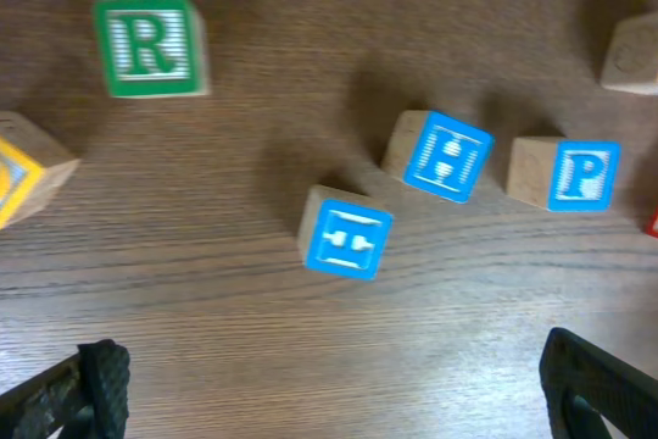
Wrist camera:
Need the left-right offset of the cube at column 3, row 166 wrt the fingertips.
About 10.9 cm left, I think.
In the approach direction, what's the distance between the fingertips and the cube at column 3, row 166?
The cube at column 3, row 166: 5.8 cm.
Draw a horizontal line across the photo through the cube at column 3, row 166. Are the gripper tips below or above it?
In the photo, the gripper tips are below the cube at column 3, row 166.
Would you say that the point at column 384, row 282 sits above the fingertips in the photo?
Yes.
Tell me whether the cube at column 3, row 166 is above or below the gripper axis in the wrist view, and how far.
Estimate: 2.9 cm up.
